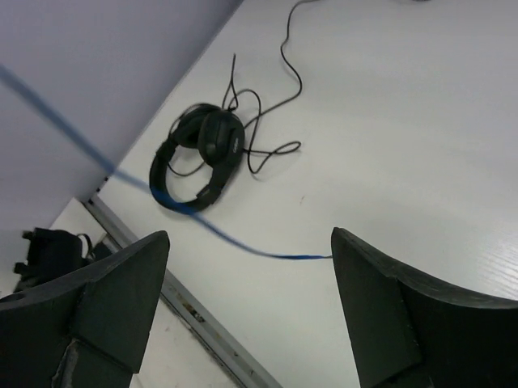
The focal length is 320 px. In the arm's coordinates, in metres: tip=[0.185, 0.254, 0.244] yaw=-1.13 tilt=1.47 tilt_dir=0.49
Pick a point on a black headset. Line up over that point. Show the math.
Black headset: pixel (209, 128)
Where the gripper would land: (366, 324)
Error right in the picture ~ -0.151 m
Error up in the picture ~ 0.265 m
Picture right, in the arm's axes = (cos(yaw), sin(yaw)) = (cos(-1.13), sin(-1.13)) = (0.427, -0.904)
Picture up, in the arm's axes = (-sin(yaw), cos(yaw)) = (0.904, 0.427)
Move = error right * picture right + error up * picture up = -0.151 * (0.427, -0.904) + 0.265 * (0.904, 0.427) = (0.175, 0.250) m
Target = tip + move = (0.185, 0.254) + (0.175, 0.250) = (0.360, 0.504) m
Distance to move = sqrt(0.175**2 + 0.250**2) = 0.305 m
Lined up before the move (within 0.02 m)? 0.305 >= 0.02, so no
